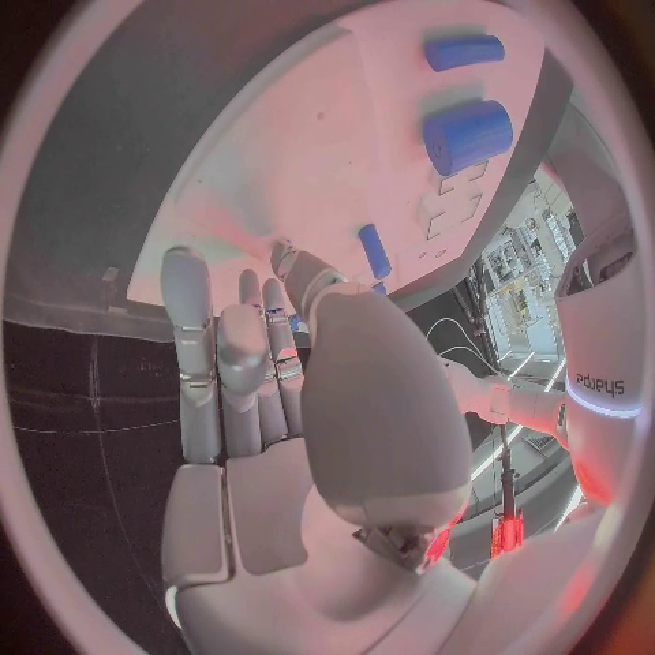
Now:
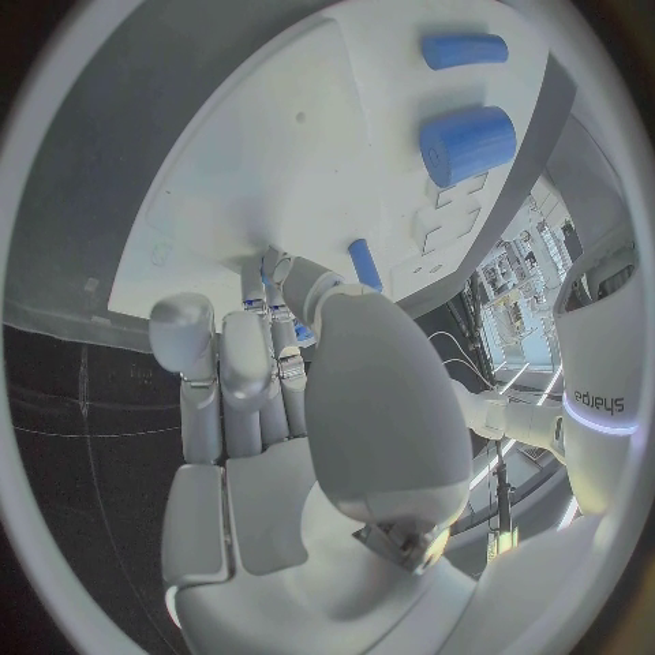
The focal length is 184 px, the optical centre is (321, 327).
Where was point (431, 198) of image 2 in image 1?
[435, 186]
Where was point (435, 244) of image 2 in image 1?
[440, 229]
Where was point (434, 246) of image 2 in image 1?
[438, 231]
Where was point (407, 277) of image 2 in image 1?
[413, 262]
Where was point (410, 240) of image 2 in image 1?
[415, 226]
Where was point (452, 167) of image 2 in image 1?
[453, 158]
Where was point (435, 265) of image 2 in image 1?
[440, 250]
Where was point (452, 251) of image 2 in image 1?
[456, 237]
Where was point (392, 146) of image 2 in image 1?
[398, 139]
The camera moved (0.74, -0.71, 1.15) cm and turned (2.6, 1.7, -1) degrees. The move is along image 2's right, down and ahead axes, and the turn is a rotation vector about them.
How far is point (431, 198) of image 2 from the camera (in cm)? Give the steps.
Match in image 1: (435, 186)
Lens distortion: too large to triangulate
Depth ≈ 12.8 cm
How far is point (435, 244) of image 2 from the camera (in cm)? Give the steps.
Match in image 1: (440, 229)
Lens distortion: too large to triangulate
Depth ≈ 16.9 cm
